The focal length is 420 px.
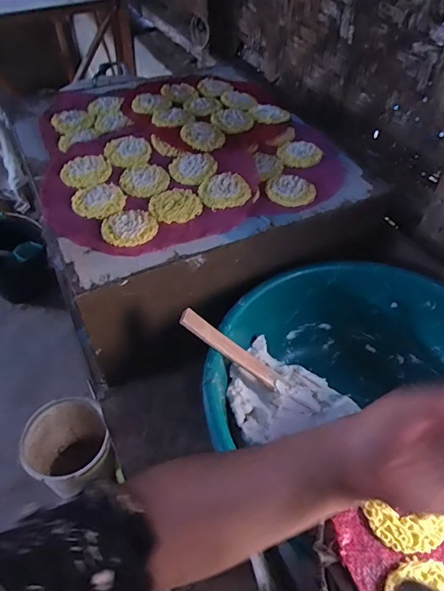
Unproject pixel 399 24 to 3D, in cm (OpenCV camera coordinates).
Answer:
(32.6, -49.9, 76.4)

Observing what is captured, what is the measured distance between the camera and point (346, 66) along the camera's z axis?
931 mm

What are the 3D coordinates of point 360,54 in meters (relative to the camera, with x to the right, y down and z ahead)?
(0.293, -0.511, 0.881)

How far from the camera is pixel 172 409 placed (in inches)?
26.05

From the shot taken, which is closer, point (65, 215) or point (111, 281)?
point (111, 281)

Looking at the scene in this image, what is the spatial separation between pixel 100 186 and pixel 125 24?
1.359 meters

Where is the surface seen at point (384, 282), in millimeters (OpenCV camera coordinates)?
(262, -20, 672)

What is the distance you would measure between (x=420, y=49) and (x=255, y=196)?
0.434 m

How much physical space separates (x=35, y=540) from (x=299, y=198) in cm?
55.1

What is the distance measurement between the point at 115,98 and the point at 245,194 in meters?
0.402

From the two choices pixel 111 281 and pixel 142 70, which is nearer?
pixel 111 281

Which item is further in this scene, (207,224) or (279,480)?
(207,224)

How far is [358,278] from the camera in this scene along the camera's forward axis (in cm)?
67.7

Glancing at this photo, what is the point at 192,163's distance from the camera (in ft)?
2.263

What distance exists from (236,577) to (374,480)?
357mm

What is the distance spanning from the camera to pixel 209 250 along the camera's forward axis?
0.575 meters

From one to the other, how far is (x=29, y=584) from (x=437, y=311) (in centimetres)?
62.4

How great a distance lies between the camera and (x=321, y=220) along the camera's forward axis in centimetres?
64.3

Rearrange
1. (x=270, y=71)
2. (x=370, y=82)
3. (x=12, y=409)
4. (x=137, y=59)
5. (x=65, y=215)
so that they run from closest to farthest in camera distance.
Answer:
(x=65, y=215), (x=370, y=82), (x=270, y=71), (x=12, y=409), (x=137, y=59)

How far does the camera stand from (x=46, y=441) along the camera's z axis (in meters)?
1.229

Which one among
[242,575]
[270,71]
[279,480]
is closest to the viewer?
[279,480]

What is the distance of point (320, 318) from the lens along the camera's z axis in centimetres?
72.7

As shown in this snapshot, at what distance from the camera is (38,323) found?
61.20 inches
